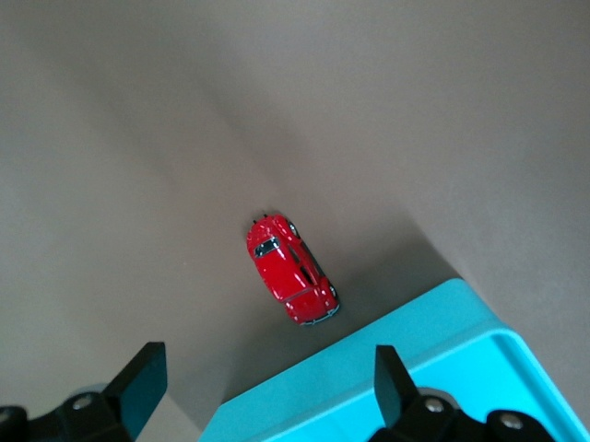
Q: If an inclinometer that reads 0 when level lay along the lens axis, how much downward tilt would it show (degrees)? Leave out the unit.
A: 72
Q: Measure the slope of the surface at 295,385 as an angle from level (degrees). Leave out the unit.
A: 87
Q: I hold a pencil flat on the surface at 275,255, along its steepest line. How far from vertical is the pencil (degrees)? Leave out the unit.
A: 85
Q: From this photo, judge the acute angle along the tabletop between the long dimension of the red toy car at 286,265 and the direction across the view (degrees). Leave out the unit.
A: 57
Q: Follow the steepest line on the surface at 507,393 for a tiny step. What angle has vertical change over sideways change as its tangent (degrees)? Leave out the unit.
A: 2
